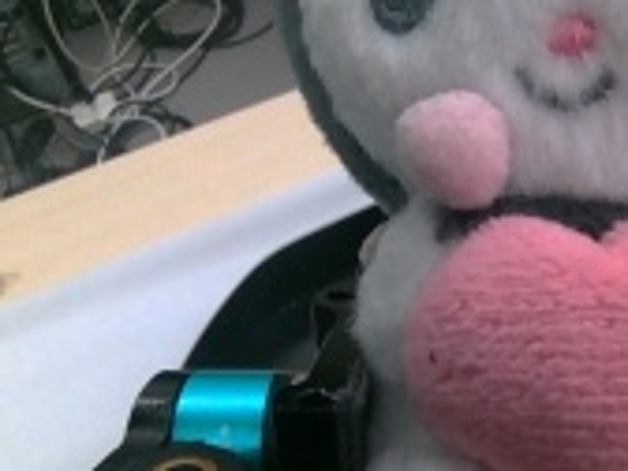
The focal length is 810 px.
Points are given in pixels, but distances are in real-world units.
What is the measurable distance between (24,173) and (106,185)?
1055mm

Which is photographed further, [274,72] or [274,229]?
[274,72]

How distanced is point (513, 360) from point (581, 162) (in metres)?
0.02

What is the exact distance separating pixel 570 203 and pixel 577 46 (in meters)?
0.01

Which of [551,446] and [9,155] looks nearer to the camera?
[551,446]

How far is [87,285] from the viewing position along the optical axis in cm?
35.9

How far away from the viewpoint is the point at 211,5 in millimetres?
1662

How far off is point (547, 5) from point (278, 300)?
0.819ft

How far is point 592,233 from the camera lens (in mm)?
75

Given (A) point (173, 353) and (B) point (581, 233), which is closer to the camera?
(B) point (581, 233)

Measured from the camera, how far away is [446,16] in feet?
0.25

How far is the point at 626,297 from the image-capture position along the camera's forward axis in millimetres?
62

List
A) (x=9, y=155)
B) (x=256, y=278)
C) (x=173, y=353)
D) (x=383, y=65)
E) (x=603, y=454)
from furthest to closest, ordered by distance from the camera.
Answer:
(x=9, y=155), (x=173, y=353), (x=256, y=278), (x=383, y=65), (x=603, y=454)

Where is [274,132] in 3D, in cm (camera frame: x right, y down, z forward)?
(-1.8, -5.1, 42.8)

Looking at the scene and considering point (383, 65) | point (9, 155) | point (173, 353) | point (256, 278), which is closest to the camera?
point (383, 65)

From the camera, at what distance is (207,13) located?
1.65 m

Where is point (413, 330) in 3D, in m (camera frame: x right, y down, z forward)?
(0.009, 0.008, 0.070)

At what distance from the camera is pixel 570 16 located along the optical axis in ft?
0.24

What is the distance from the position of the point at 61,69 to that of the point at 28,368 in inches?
48.91

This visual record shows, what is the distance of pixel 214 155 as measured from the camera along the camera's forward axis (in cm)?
42.5

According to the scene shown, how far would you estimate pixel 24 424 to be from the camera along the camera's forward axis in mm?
320

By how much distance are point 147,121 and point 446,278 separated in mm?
1422

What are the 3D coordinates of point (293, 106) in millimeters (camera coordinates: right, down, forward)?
(-8, -66, 438)
